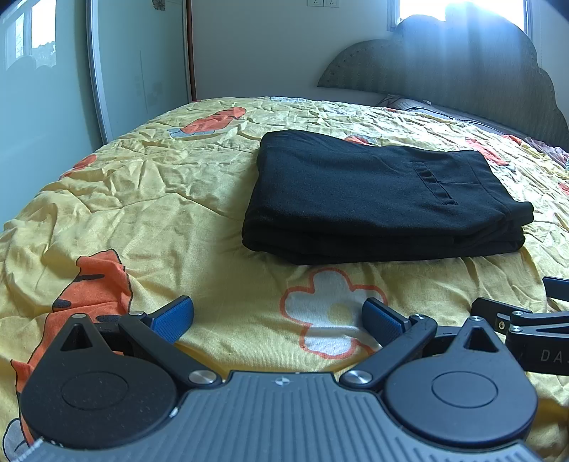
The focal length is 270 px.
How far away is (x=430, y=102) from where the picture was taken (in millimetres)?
1188

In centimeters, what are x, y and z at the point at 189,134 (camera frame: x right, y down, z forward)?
(-15.1, -17.3, 40.3)

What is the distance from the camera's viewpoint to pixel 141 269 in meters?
0.169

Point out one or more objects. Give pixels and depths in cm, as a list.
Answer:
- crumpled yellow cartoon-print quilt (142, 199): 24.3 cm

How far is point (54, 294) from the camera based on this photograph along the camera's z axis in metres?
0.137

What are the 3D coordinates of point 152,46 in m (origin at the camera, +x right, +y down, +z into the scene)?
(-0.666, -1.005, 0.998)

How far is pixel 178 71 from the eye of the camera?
1.297m

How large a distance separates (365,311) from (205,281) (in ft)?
0.330

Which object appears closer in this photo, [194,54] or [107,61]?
[107,61]

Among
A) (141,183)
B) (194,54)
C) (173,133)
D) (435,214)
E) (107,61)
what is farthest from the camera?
(194,54)

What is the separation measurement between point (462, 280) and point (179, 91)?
168.5 centimetres

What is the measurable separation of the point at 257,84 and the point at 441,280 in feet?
5.359

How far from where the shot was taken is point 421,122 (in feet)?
1.947

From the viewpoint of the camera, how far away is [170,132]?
0.412 meters

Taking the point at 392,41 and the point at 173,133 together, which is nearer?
the point at 173,133

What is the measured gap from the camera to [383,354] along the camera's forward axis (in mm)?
72

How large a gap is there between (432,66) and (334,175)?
5.065ft

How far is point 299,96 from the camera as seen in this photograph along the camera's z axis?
1465 mm
